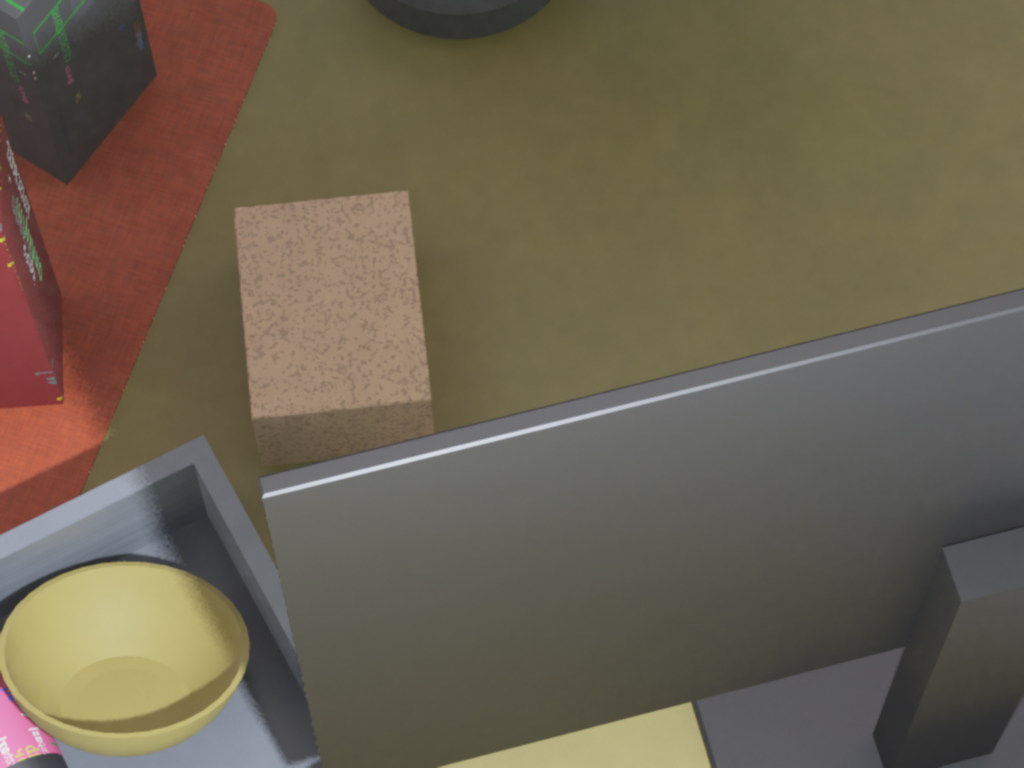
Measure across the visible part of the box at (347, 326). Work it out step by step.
Real size: about 9.1 cm
Edge pixels: (245, 337), (422, 319)
Size in pixels = sqrt((422 - 245)^2 + (337 - 319)^2) = 178 px
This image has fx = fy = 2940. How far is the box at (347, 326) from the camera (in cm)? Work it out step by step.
Distance from the camera = focal length * real size / size in pixels = 2940 * 9.1 / 178 = 150.3 cm
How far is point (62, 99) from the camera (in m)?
1.551
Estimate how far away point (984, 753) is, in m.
1.474
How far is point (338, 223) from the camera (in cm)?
153.5
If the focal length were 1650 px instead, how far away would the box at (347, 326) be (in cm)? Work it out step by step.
Distance from the camera = focal length * real size / size in pixels = 1650 * 9.1 / 178 = 84.4 cm
